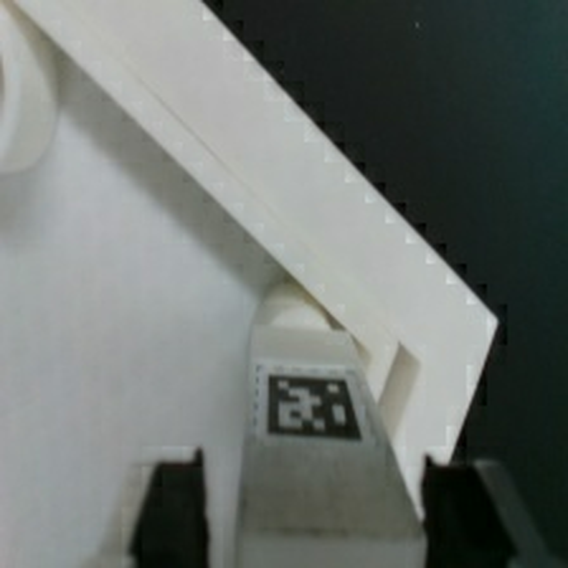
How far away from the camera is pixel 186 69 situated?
0.386ft

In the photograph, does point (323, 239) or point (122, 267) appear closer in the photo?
point (323, 239)

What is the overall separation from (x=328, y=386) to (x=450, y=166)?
0.281 ft

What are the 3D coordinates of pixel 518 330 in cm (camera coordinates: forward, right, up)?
(16.5, 9.4, -1.2)

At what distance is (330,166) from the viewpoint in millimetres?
124

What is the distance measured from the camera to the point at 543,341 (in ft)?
0.545

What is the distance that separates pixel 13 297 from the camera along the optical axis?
0.150m

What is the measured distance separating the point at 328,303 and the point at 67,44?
0.292 ft

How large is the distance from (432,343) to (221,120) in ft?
0.260

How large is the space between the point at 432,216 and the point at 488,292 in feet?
0.098

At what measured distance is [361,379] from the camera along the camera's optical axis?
0.346 feet

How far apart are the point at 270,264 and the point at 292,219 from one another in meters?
0.031

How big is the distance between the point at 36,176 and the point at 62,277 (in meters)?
0.022

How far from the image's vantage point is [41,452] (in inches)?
6.21

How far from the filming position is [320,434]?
84 mm

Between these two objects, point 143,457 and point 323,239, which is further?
point 143,457

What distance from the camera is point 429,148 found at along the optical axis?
0.154m

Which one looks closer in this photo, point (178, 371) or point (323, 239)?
point (323, 239)

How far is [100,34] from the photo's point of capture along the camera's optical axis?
0.115 m

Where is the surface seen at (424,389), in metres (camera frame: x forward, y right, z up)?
(0.135, 0.046, -0.021)

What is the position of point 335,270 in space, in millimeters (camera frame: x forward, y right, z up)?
(128, 15, 2)
